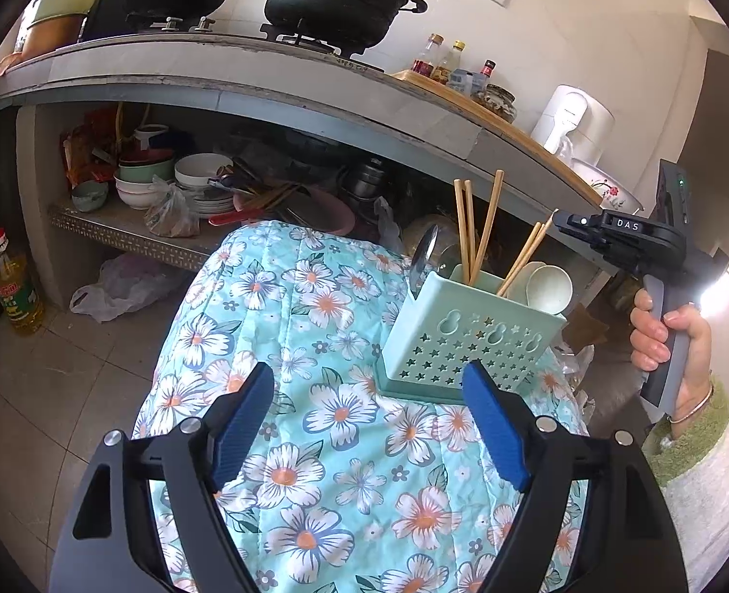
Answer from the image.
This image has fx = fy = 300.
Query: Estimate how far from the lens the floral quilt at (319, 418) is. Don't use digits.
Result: two hundred fifty-nine millimetres
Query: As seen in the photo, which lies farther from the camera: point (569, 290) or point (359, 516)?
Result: point (569, 290)
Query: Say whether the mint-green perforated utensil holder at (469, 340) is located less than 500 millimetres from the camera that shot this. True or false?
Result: true
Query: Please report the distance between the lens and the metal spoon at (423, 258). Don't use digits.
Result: two hundred seventy-three millimetres
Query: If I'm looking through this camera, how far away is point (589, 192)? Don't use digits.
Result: four hundred thirteen millimetres
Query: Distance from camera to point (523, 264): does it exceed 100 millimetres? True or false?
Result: true
